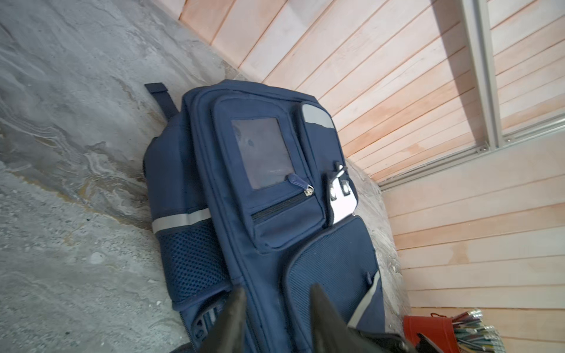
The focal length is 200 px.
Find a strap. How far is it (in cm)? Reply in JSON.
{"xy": [157, 90], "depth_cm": 28.4}
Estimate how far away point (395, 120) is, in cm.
61.4
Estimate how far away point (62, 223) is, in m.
0.176
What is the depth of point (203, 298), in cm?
17.9
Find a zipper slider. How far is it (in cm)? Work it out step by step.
Pixel: (295, 179)
Endpoints: (289, 174), (312, 194)
Apparent span = √((312 − 289)² + (194 − 174)²) = 30 px
Actual span ≈ 4.0 cm
Depth = focal length × actual span ÷ apparent span = 200 × 4.0 ÷ 30 = 26.7 cm
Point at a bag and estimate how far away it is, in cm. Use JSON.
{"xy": [252, 188], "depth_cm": 21.1}
